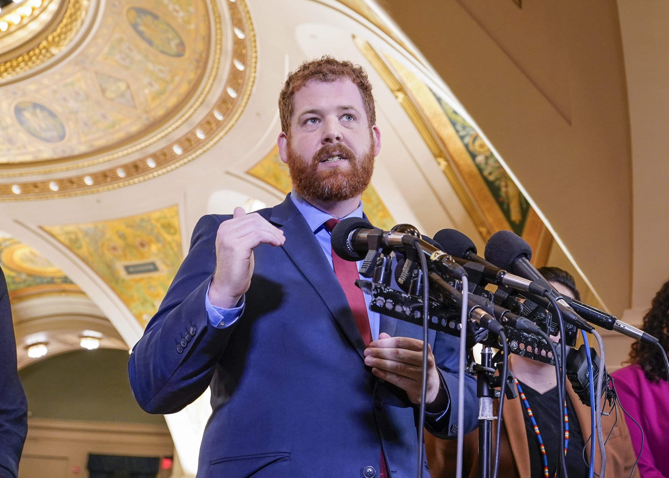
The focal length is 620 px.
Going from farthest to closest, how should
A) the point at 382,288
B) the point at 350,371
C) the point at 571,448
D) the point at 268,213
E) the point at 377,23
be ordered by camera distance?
the point at 377,23 > the point at 571,448 > the point at 268,213 > the point at 350,371 > the point at 382,288

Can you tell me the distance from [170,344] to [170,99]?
7.48 meters

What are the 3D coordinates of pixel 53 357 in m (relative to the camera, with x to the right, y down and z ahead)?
(-6.80, 2.86, 15.10)

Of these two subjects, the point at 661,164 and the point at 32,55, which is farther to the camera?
the point at 32,55

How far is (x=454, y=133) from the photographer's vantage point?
6.27 meters

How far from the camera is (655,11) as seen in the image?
318 cm

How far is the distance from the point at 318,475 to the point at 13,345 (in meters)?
1.03

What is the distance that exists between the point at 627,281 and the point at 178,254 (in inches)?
289

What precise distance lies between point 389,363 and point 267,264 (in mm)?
432

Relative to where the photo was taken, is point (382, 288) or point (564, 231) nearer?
point (382, 288)

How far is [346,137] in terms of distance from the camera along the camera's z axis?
1662mm

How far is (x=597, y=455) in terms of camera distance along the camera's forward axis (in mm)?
2445

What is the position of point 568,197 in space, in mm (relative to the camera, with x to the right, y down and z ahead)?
(1509, -266, 4020)

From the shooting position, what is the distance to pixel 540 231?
625 centimetres

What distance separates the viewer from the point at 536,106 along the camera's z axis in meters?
3.98

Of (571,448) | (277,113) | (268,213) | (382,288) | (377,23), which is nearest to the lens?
(382,288)

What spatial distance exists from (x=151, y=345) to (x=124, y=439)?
47.9ft

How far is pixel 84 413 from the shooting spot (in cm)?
1470

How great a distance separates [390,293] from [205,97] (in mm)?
7180

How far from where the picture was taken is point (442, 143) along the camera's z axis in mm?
6395

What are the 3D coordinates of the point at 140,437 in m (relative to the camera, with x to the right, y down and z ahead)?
(-4.51, 4.62, 14.54)

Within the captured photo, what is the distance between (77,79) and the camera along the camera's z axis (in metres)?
8.62

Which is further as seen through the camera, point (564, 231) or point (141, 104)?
point (141, 104)
